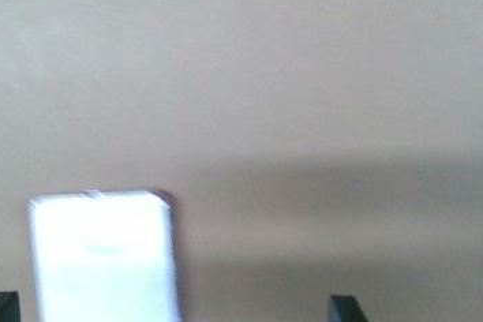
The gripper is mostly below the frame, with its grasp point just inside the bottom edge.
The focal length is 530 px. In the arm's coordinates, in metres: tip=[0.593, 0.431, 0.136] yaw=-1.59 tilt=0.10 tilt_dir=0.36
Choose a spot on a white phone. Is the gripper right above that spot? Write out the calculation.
White phone: pixel (105, 268)
Spot straight below the gripper: (200, 216)
Error right in the picture ≈ -0.054 m
Error up in the picture ≈ -0.029 m
Picture right, in the arm's axes = (cos(yaw), sin(yaw)) = (cos(-1.59), sin(-1.59)) = (-0.019, -1.000)
Picture up, in the arm's axes = (-sin(yaw), cos(yaw)) = (1.000, -0.019)
Move = error right · picture right + error up · picture up = -0.054 · (-0.019, -1.000) + (-0.029) · (1.000, -0.019) = (-0.028, 0.055) m
Target = tip + move = (0.593, 0.431) + (-0.028, 0.055) = (0.565, 0.486) m
Distance to move = √((-0.028)² + 0.055²) = 0.062 m
Lined up (within 0.02 m)? 0.062 ≥ 0.02, so no
